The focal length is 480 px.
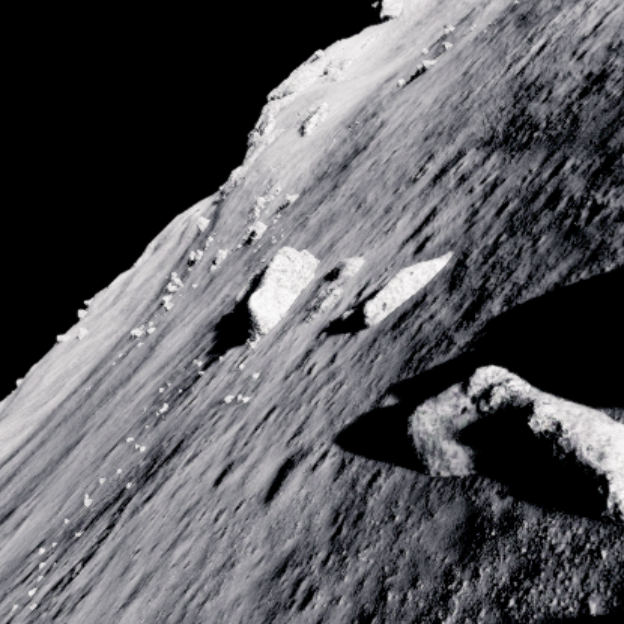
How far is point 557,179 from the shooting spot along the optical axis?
13402mm

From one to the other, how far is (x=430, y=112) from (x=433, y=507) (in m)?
37.2

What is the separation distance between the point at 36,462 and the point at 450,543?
48.4 m

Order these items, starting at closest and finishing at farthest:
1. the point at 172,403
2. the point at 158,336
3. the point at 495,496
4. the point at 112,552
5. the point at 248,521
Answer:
the point at 495,496 → the point at 248,521 → the point at 112,552 → the point at 172,403 → the point at 158,336

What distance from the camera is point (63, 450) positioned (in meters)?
38.6

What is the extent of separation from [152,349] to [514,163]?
41.3m

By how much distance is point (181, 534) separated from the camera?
12426 mm

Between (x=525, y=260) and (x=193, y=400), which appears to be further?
(x=193, y=400)

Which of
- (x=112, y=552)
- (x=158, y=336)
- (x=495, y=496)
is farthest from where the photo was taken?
(x=158, y=336)

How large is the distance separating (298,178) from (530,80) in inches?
2030

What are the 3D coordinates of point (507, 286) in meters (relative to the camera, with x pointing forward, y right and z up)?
(10.77, 4.27, 0.51)

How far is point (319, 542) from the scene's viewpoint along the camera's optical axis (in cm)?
837

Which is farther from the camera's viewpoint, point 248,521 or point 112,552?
point 112,552

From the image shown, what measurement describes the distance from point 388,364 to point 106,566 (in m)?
10.9

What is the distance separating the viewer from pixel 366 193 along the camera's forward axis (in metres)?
33.8

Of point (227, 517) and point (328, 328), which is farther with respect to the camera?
point (328, 328)

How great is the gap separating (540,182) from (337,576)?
11.9 metres

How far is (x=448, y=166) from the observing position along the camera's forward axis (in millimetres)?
23739

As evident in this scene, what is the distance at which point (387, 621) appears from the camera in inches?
235

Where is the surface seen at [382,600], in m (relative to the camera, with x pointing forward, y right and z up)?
(6.30, 0.97, -4.00)

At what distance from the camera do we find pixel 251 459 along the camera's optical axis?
13.2m

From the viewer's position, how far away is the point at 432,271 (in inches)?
564

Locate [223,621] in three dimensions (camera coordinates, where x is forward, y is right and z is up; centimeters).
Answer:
(839, -166, -579)
